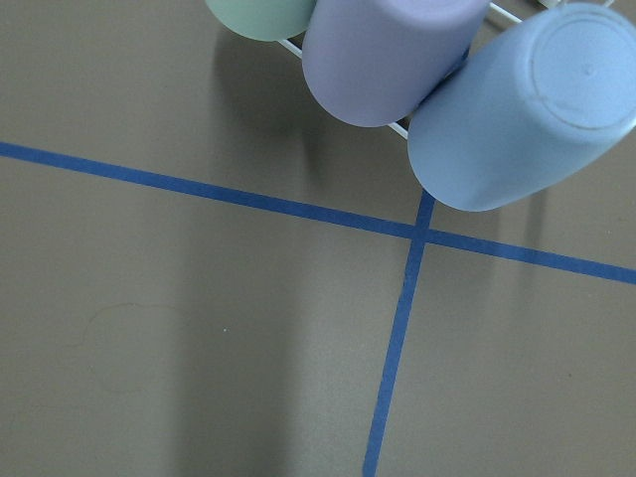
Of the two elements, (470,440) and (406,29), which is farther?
(470,440)

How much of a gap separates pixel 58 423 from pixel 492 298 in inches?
13.33

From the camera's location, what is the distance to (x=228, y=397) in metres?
0.341

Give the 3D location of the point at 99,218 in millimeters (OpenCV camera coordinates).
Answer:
(-161, -14, 338)

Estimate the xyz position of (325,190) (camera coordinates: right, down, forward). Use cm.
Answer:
(0.5, -3.3, 32.7)

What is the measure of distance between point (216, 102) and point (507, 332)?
264 millimetres

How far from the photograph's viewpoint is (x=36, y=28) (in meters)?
0.333

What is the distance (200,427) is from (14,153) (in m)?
0.247

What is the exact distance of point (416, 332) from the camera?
1.080 ft

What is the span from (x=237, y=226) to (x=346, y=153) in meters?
0.094

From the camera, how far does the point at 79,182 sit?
0.338m

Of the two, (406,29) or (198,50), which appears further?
(198,50)

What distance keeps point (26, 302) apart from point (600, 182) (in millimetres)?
426

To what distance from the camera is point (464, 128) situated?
0.646 ft

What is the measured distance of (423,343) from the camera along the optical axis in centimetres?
32.9

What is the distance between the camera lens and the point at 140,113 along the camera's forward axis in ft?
1.089

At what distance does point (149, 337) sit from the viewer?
1.121 feet

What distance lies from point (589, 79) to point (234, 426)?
31.1 cm

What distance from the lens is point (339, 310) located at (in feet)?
1.088

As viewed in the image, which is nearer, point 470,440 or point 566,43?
point 566,43

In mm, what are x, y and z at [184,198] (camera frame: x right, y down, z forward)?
(-97, -28, 334)
